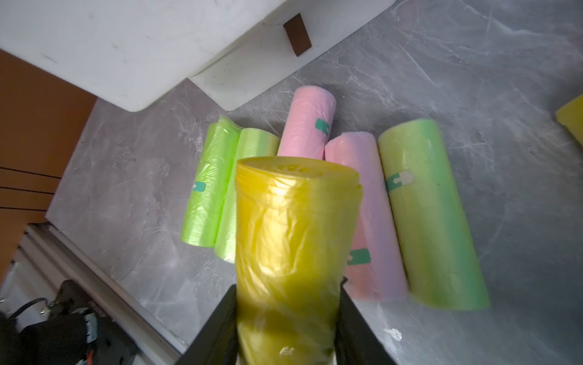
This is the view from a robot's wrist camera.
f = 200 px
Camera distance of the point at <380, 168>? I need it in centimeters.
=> About 17.8 cm.
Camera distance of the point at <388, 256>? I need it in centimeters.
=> About 15.6 cm.
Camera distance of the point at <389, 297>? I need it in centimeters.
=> About 14.7 cm.
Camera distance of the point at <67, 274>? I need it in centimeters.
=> About 35.7 cm.
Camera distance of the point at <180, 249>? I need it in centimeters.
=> About 28.0 cm.
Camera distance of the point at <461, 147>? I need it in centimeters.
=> About 19.0 cm.
